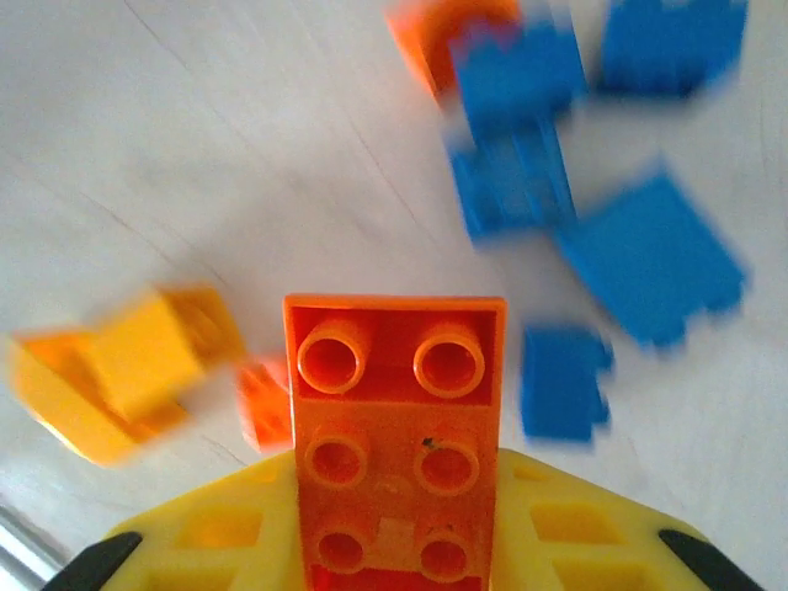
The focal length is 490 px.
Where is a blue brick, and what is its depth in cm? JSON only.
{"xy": [647, 255], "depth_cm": 12.4}
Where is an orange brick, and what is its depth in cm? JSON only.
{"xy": [395, 376], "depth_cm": 7.4}
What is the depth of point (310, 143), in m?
0.175
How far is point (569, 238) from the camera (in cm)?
12.8
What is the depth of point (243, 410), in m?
0.167
